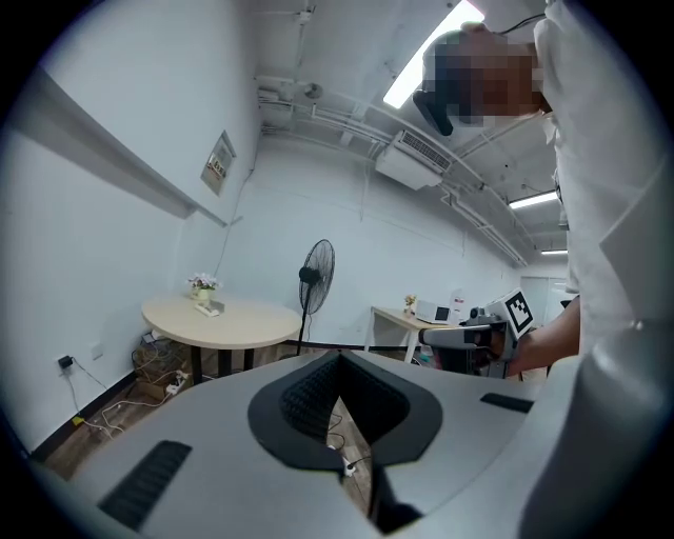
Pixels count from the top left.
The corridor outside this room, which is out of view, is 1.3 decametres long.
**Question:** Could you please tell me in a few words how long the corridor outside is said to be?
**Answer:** 1.3 decametres

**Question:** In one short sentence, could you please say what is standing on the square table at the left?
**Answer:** The table at the left is actually round, and it has a small pot of flowers on it.

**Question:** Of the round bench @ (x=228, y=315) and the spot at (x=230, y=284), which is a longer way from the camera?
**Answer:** Measured from the camera, the farther of the round bench @ (x=228, y=315) and the spot at (x=230, y=284) is the spot at (x=230, y=284).

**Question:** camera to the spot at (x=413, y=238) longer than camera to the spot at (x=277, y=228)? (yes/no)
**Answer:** Yes

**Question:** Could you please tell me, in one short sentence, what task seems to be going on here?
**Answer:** A person in a white top seems to be operating handheld gripper devices, perhaps to record a demonstration.

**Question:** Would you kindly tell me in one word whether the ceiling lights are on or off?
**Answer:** On

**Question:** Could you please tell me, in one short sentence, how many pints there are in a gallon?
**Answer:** There are 8 pints in a gallon.

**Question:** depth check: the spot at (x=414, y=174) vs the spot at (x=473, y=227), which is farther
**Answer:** In this photo, of the spot at (x=414, y=174) and the spot at (x=473, y=227), the more distant one is the spot at (x=473, y=227).

